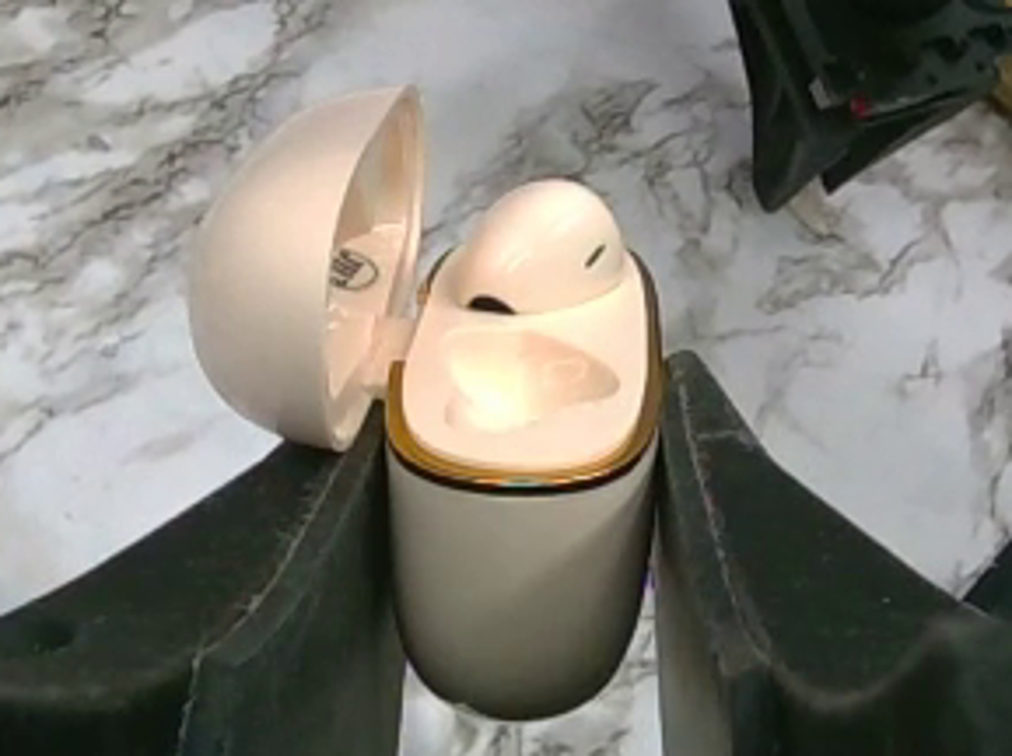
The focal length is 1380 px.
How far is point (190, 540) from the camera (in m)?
0.09
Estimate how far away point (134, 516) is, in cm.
35.2
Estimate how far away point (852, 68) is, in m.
0.42
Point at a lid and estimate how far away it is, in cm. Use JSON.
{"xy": [299, 264], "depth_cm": 10.5}
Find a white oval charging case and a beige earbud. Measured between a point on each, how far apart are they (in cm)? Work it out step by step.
White oval charging case: at (520, 414), depth ≈ 11.2 cm
Beige earbud: at (541, 250), depth ≈ 12.8 cm
Gap in the image plane ≈ 1.3 cm
Depth gap = 12.8 − 11.2 = 1.6 cm
Straight-line distance = √(gap in the image plane² + depth gap²) = √(1.3² + 1.6²) = 2.1 cm
